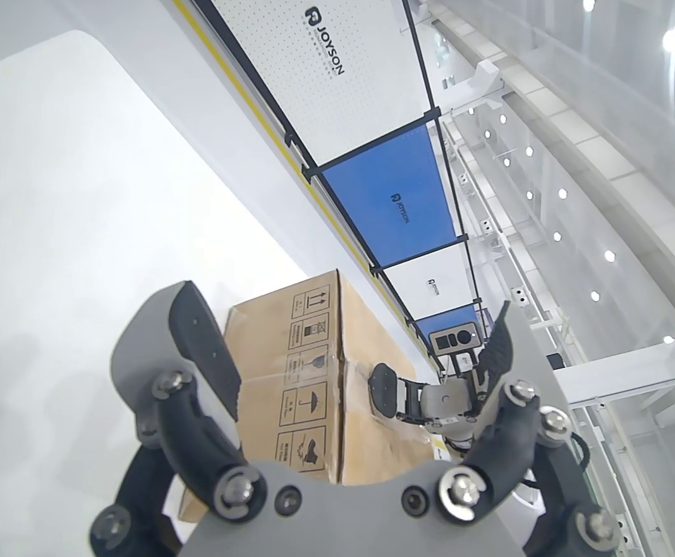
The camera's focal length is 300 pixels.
<question>Between the point at (574,251) and the point at (63,109), which is nearer the lens?
Options: the point at (63,109) | the point at (574,251)</question>
<answer>the point at (63,109)</answer>
<question>Kindly provide the distance between the point at (443,304) and the box seen at (308,360).
Options: 110.0 centimetres | 211.2 centimetres | 779.0 centimetres | 405.6 centimetres</question>
<answer>405.6 centimetres</answer>
<question>Give me the range from the camera to the box seen at (308,360).
Options: 61.2 centimetres | 29.7 centimetres</question>
<answer>29.7 centimetres</answer>
<question>Checking: how far is the point at (22,315) from my camera right now?
Options: 21.6 centimetres | 39.8 centimetres</question>
<answer>21.6 centimetres</answer>
<question>What is the range offset of the point at (407,58) behind the point at (366,398)?
Options: 103.7 centimetres | 166.4 centimetres | 64.6 centimetres | 267.0 centimetres</question>
<answer>166.4 centimetres</answer>
<question>When you look at this picture and think about how far things are from the camera, which would you say is nearer, the point at (443,304) or the point at (102,442)?
Options: the point at (102,442) | the point at (443,304)</question>
<answer>the point at (102,442)</answer>
<question>Say how far the point at (102,442) is from the point at (407,58).
Options: 493.6 centimetres | 120.9 centimetres | 59.9 centimetres | 244.3 centimetres</question>
<answer>244.3 centimetres</answer>
